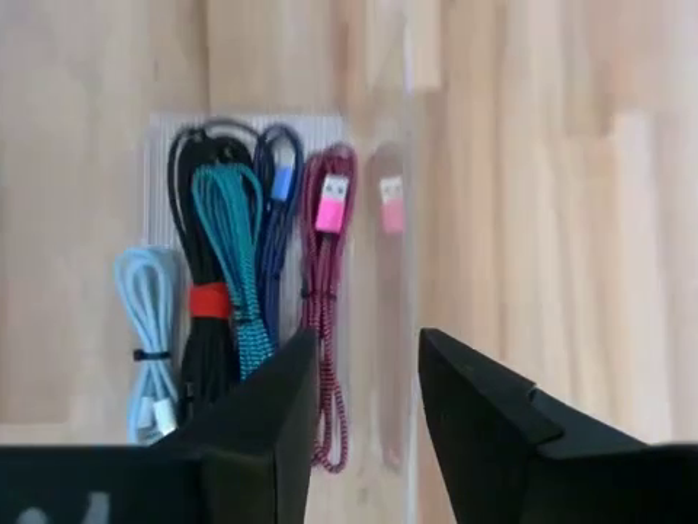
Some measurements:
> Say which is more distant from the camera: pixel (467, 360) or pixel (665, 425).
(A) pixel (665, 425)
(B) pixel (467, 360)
A
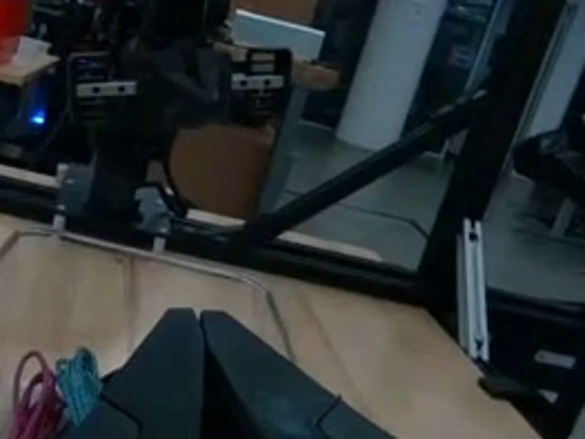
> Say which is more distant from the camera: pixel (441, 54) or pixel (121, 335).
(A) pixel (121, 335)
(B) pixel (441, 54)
B
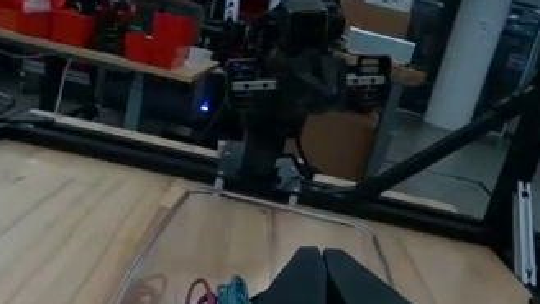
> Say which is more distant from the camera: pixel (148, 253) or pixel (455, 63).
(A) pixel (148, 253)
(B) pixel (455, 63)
B
